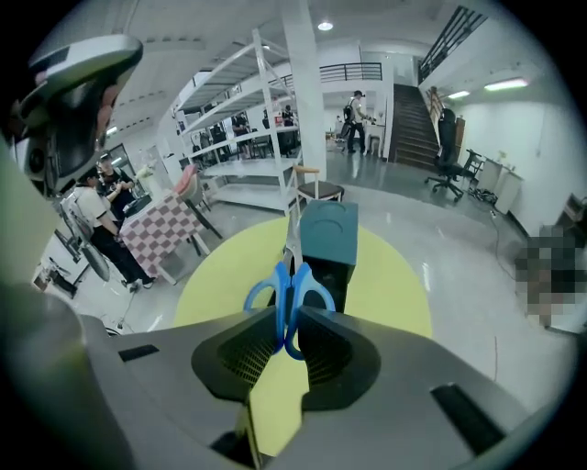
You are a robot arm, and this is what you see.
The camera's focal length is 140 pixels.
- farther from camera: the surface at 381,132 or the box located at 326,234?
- The surface at 381,132
